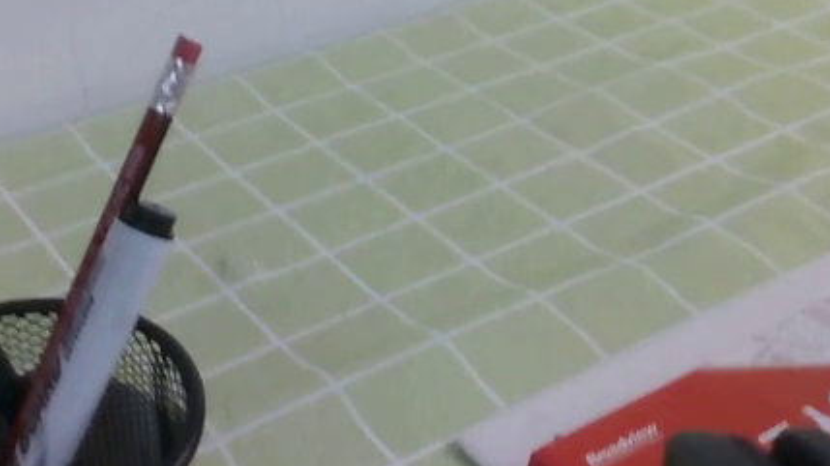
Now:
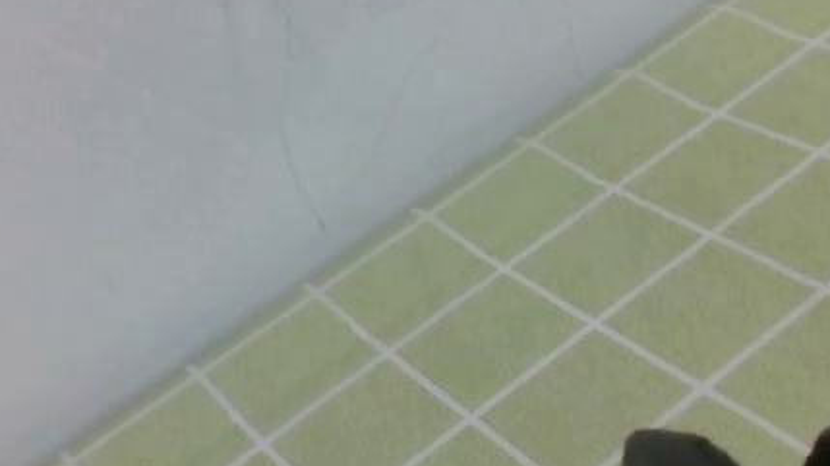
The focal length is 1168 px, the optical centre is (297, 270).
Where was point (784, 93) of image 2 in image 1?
[395, 83]
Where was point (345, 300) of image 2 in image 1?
[86, 136]
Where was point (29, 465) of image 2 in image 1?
out of view
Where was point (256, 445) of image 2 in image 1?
[1, 198]
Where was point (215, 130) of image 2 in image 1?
out of view
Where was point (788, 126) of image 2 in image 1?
[388, 101]
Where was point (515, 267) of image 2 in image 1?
[199, 139]
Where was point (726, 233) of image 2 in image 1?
[327, 145]
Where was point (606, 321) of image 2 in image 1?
[239, 175]
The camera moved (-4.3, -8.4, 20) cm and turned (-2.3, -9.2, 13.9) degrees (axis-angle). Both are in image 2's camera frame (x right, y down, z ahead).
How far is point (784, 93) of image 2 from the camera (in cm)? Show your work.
Same point in image 1: (395, 83)
Lens distortion: small
With the camera's turn undone = (395, 83) rotated by (2.3, 9.2, -13.9) degrees = (532, -12)
Disparity in x = 532 − 784 = -252 px
Pixels from centre = 532 − 297 = 235 px
Depth = (focal length × move right − pixels from centre × move ahead) / disparity = (1168 × (-4.3) − 235 × 20) / (-252) = (-5022.4 − 4700) / (-252) = -9722.4 / (-252) = 38.6 cm
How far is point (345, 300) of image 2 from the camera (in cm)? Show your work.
Same point in image 1: (86, 136)
Lens distortion: small
With the camera's turn undone = (86, 136) rotated by (2.3, 9.2, -13.9) degrees = (242, 123)
Disparity in y = 123 − 300 = -177 px
Pixels from centre = 123 − 270 = -147 px
Depth = (focal length × move down − pixels from centre × move ahead) / disparity = (1168 × (-8.4) − (-147) × 20) / (-177) = (-9811.2 − (-2940)) / (-177) = -6871.2 / (-177) = 38.8 cm
